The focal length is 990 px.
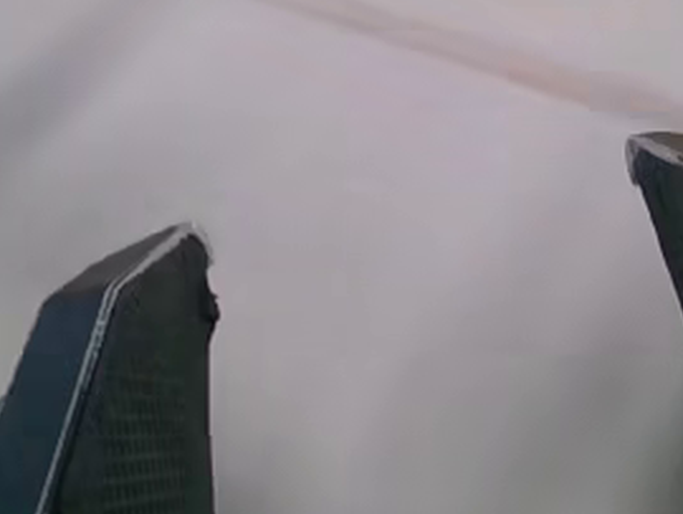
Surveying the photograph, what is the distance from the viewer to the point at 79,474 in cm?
6.9

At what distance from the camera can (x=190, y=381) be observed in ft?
0.311

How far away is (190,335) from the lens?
0.320 ft

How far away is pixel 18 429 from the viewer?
0.231 feet

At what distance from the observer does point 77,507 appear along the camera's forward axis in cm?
6.7

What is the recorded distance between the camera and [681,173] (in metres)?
0.087
